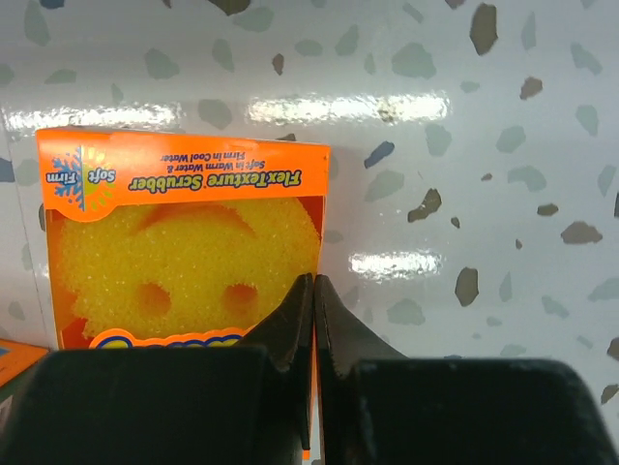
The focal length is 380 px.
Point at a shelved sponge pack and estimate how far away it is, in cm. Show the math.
Position in the image: (181, 234)
Opposite edges: (48, 238), (322, 232)
Span in the image = √((322 − 48)² + (238 − 232)²) = 274 px
True span ≈ 9.8 cm
Depth = focal length × true span / span in the image = 380 × 9.8 / 274 = 13.6 cm
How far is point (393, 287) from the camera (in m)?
0.191
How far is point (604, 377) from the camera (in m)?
0.206
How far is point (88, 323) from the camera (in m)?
0.142
